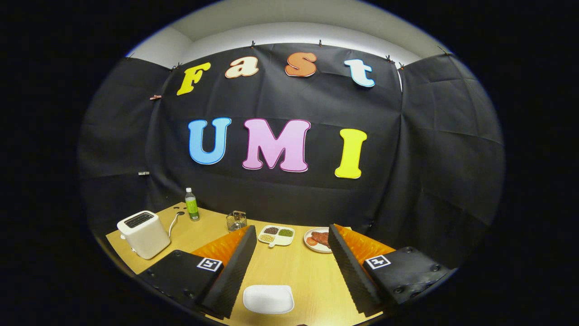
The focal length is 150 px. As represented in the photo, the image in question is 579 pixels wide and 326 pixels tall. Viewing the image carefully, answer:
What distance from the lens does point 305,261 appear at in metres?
0.45

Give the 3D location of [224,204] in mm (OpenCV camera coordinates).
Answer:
(-428, 250, 821)

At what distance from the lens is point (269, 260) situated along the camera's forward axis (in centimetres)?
44.5

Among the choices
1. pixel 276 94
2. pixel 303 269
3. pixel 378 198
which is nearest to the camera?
pixel 303 269

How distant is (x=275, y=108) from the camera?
2.347 ft

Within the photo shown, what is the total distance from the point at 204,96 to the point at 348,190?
3.692 feet

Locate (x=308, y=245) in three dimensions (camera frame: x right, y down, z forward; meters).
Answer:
(0.058, 0.357, 0.531)

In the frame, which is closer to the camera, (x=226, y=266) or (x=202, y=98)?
(x=226, y=266)

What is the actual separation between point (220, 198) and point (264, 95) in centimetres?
73.3

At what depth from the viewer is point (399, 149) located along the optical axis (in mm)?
741

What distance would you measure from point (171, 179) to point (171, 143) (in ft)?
1.02

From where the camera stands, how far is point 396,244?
680 millimetres

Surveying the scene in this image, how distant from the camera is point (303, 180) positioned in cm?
77.5

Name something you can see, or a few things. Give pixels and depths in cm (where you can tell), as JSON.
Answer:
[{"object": "small wire holder", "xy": [236, 220]}, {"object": "wooden table", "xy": [298, 271], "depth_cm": 38.8}, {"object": "white divided dish", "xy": [276, 236], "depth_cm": 59.8}, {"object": "white toaster", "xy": [144, 233]}, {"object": "round plate", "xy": [311, 233], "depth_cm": 62.1}, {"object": "green-labelled bottle", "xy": [192, 204], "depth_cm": 63.0}]

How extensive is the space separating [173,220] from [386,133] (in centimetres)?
134.7

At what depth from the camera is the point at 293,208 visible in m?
0.80

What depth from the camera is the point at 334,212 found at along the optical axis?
0.80m

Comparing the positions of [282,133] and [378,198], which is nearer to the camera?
[282,133]
